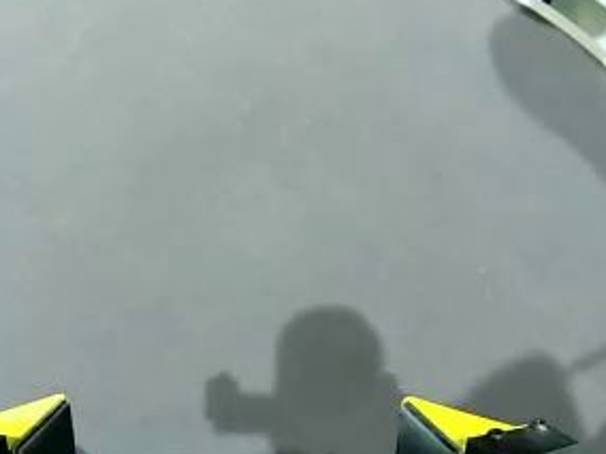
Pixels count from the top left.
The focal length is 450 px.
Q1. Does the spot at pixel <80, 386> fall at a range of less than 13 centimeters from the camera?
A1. No.

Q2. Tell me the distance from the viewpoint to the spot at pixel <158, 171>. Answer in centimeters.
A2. 34.7 centimeters.

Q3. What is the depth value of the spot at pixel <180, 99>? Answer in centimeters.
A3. 37.1 centimeters.

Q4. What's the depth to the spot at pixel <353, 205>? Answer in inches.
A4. 13.4 inches.

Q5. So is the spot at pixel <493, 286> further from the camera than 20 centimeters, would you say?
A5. Yes.

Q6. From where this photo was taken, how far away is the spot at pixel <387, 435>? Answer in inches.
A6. 11.2 inches.

